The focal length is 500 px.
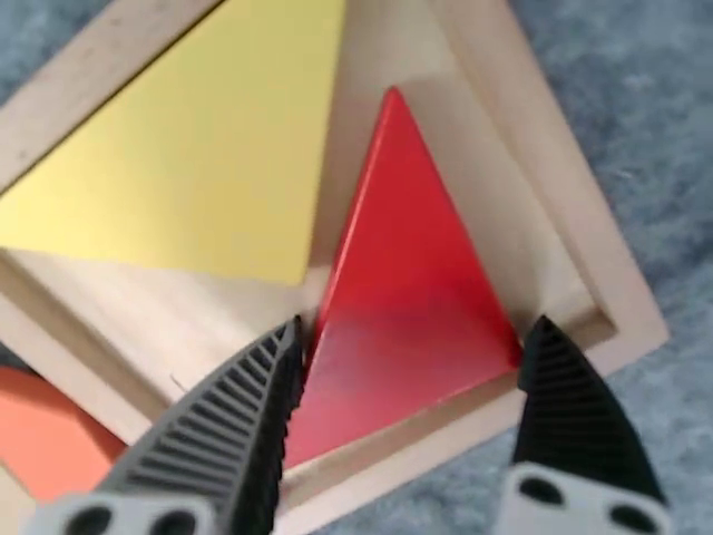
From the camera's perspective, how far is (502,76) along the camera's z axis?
3.61 inches

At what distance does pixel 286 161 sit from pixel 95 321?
6.1 centimetres

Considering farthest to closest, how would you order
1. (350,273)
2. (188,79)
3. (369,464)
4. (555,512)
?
(369,464) > (350,273) > (188,79) > (555,512)

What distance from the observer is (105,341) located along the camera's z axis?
4.66 inches

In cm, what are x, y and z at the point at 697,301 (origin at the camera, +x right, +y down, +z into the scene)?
(8.0, 0.7, 11.7)

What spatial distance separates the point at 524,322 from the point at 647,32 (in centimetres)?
6.3

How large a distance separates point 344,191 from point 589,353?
6.8 cm

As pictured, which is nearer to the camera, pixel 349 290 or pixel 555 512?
pixel 555 512

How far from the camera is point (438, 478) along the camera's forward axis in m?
0.141

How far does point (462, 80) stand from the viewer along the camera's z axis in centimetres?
9.5

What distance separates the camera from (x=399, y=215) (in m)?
0.104

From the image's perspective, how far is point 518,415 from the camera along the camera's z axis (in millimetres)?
123

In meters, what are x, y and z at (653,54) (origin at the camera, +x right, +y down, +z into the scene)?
(0.055, -0.040, 0.093)

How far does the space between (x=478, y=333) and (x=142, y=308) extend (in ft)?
0.255

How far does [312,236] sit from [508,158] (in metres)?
0.044

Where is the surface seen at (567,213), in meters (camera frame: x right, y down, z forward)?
(0.043, -0.011, 0.103)

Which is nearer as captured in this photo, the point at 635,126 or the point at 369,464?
the point at 635,126

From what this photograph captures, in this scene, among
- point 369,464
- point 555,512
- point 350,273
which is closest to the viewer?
point 555,512

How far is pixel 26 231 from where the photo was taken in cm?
10.1

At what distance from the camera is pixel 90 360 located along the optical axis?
0.121 metres

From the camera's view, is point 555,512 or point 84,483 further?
point 84,483

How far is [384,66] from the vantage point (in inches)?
3.66
